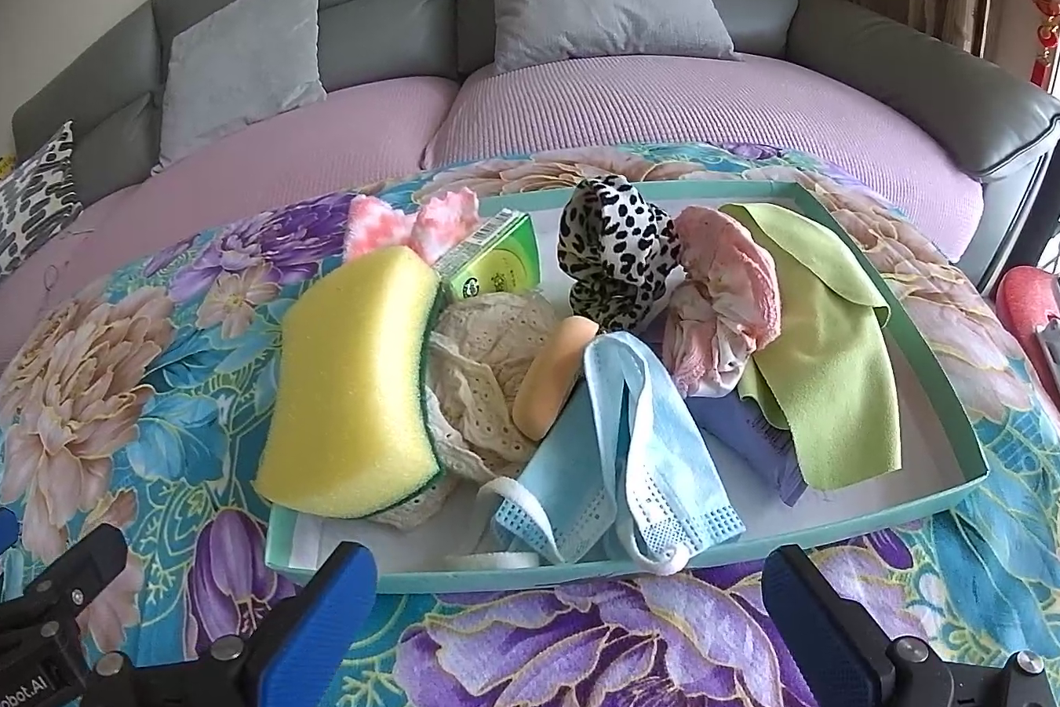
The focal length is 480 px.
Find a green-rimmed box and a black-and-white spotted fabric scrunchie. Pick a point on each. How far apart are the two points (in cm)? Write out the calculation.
Green-rimmed box: at (941, 453), depth: about 17.1 cm
Black-and-white spotted fabric scrunchie: at (619, 244), depth: about 17.5 cm
Difference across the image: about 17.4 cm
Depth difference = 17.5 - 17.1 = 0.4 cm
Total distance = sqrt(difference across the image^2 + depth difference^2) = sqrt(17.4^2 + 0.4^2) = 17.4 cm
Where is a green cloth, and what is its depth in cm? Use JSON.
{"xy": [828, 382], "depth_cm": 16.3}
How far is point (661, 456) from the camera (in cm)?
15.9
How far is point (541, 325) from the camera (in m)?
0.207
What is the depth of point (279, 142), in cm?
52.5
